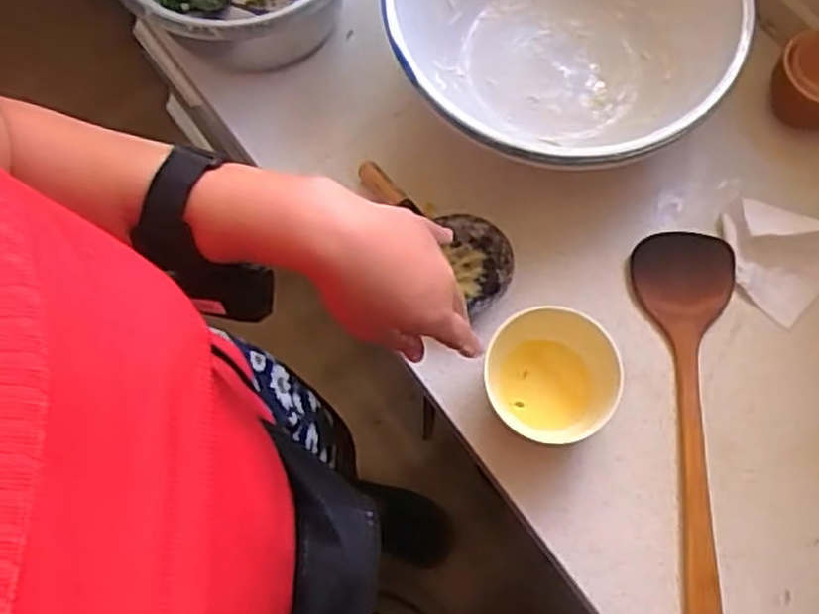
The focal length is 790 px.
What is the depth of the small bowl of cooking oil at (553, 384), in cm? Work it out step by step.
Edges: (483, 373), (624, 373)
True size ≈ 12.1 cm
Apparent size = 624 - 483 = 141 px
Depth = focal length * true size / apparent size = 790 * 12.1 / 141 = 67.8 cm
